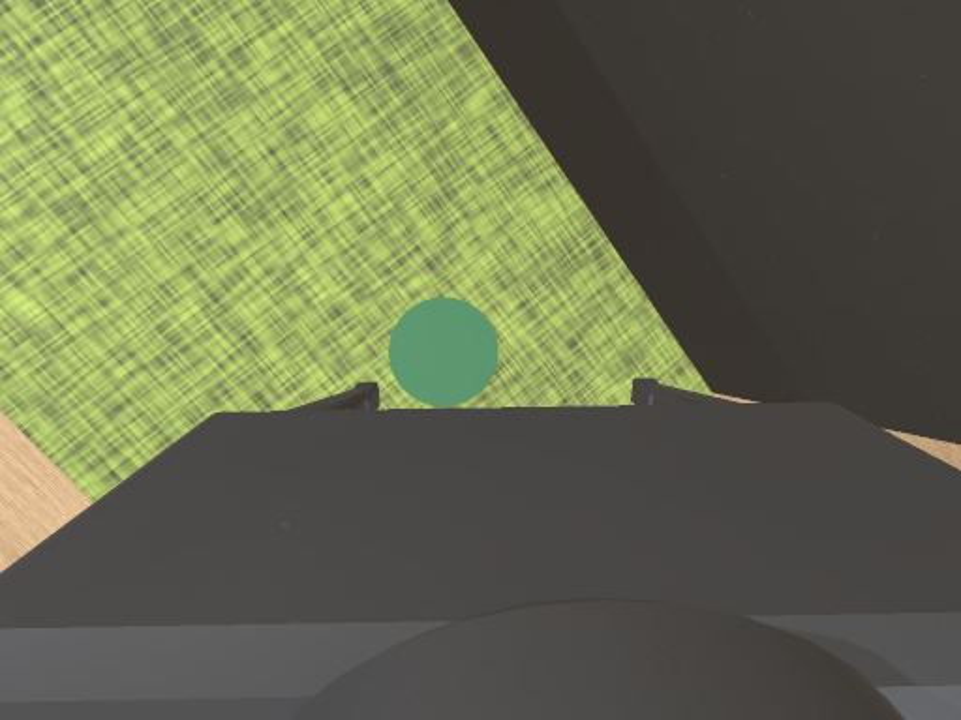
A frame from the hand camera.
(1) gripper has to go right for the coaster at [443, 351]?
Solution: no
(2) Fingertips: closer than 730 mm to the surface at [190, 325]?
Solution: yes
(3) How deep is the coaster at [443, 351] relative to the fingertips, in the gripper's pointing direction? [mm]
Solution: About 214 mm, forward only.
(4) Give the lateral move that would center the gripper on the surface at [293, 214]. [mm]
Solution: I'd say 168 mm left.
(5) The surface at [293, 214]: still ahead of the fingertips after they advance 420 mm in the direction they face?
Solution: no
